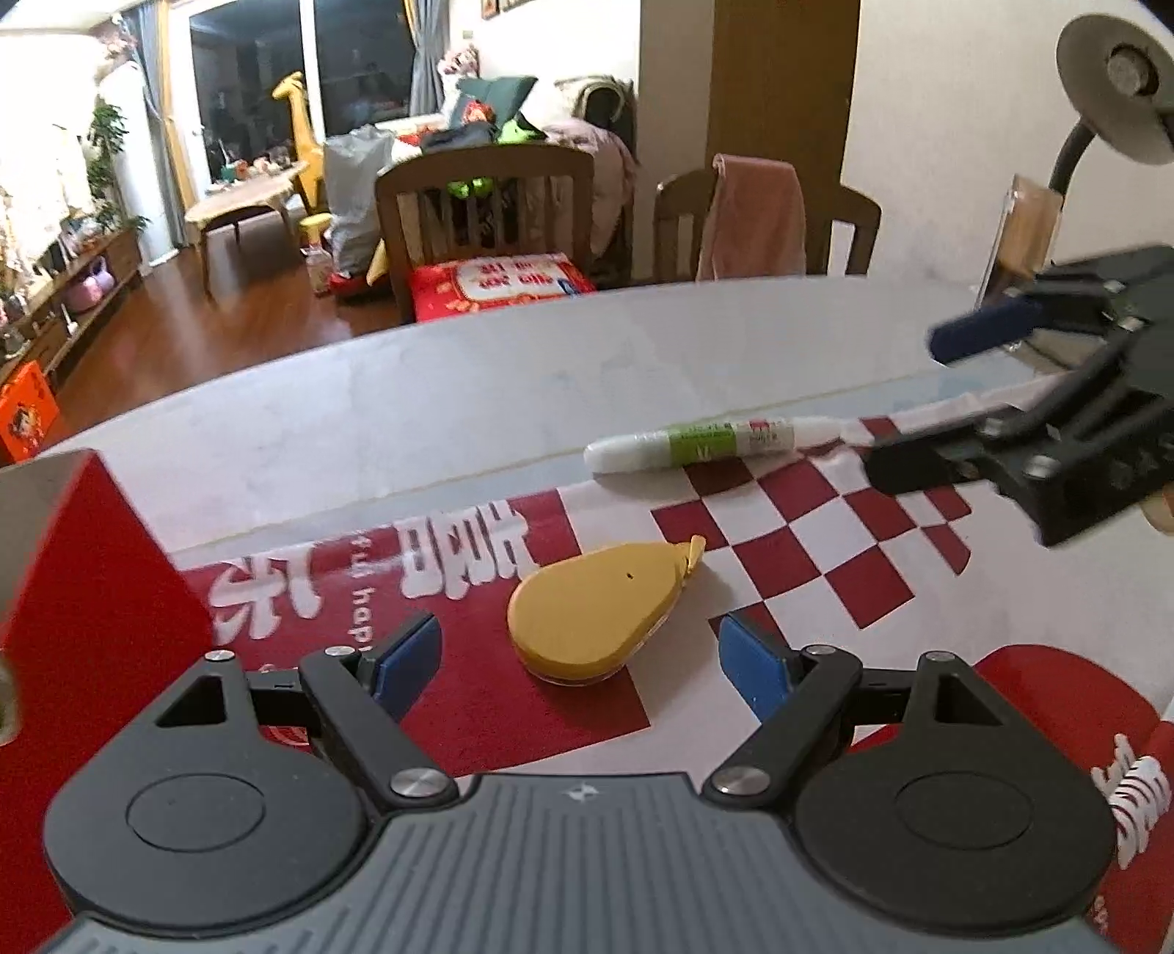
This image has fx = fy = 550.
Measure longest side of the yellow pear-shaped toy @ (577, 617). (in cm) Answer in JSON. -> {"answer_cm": 7}
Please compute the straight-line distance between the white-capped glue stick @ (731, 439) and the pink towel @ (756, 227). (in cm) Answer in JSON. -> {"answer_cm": 69}
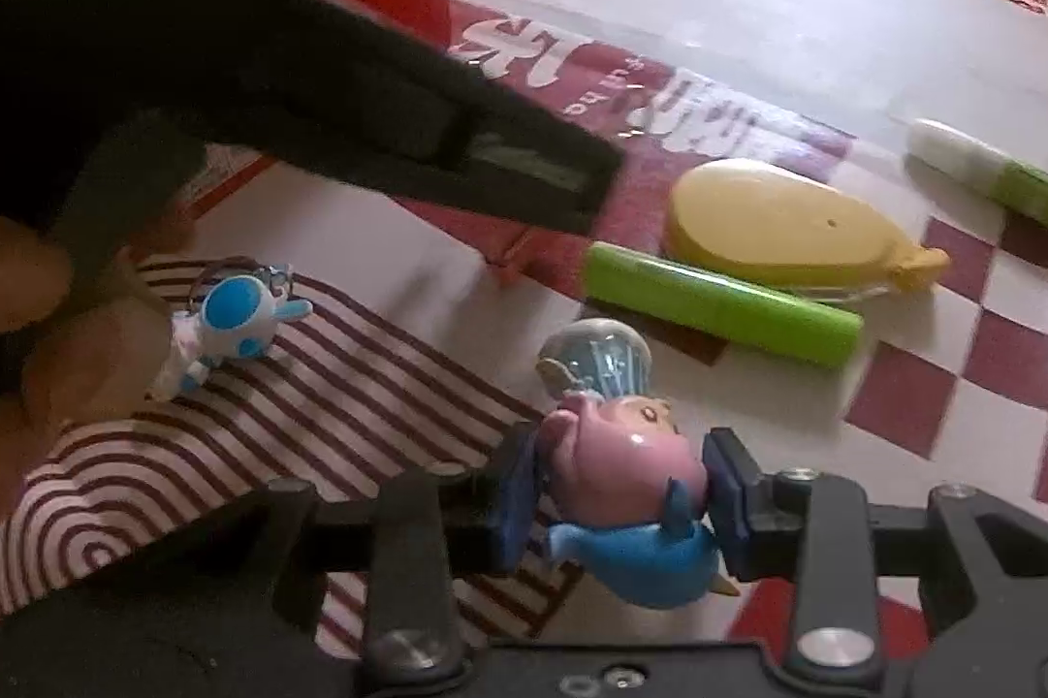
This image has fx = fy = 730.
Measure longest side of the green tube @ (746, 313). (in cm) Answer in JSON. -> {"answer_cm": 8}
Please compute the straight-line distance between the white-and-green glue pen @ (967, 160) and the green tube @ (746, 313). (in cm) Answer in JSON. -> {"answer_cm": 12}
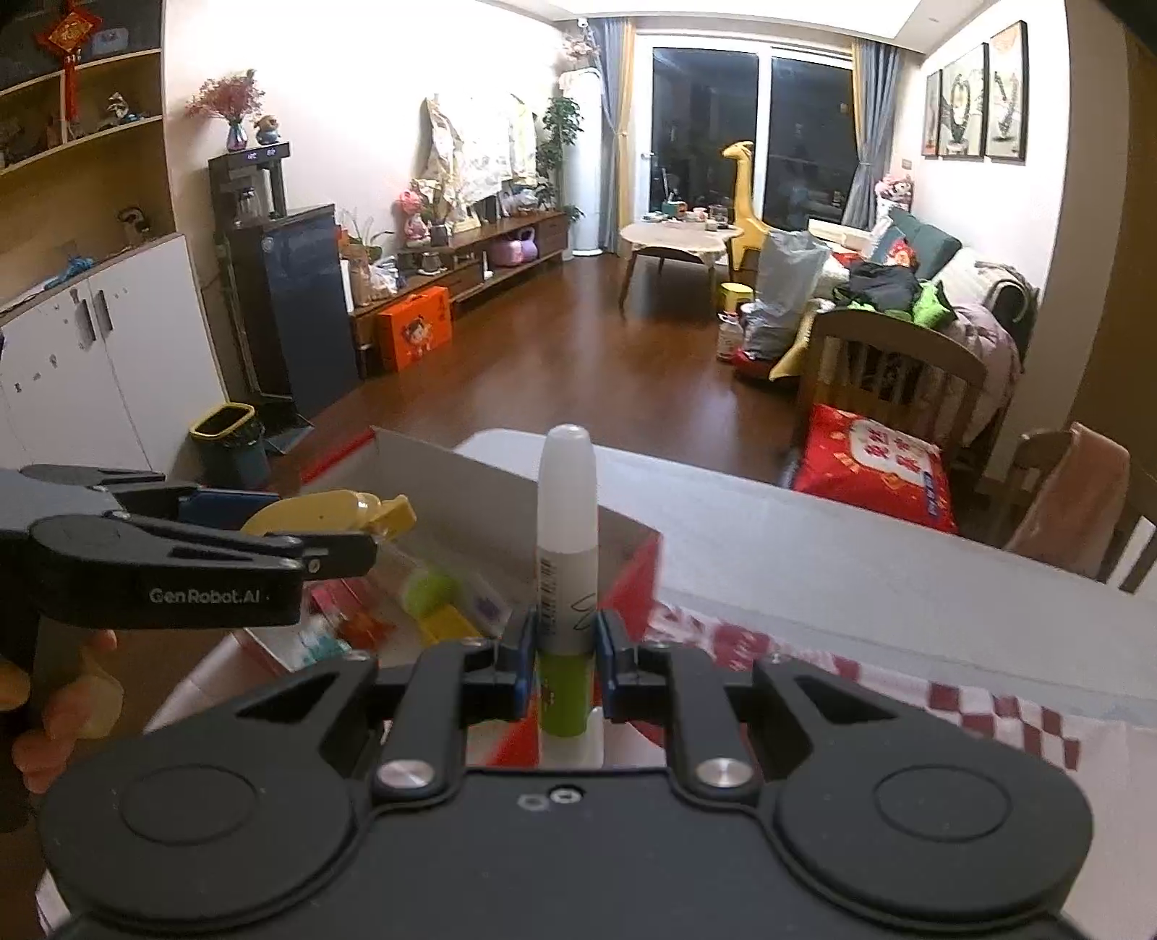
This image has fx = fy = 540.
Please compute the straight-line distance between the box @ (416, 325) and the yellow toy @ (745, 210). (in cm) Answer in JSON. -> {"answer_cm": 293}
